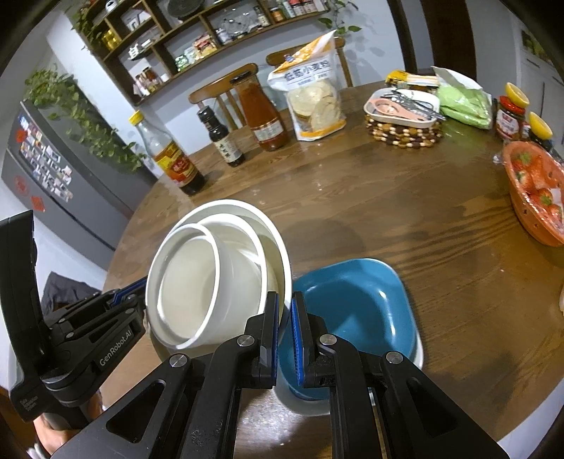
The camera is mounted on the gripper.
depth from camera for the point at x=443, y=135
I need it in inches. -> 10.9in
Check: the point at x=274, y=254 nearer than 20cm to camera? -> yes
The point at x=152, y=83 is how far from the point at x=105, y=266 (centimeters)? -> 144.1cm
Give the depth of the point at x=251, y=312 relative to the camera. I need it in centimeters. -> 13.6cm
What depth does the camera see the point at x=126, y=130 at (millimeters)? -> 980mm
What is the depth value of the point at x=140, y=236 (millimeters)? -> 480mm
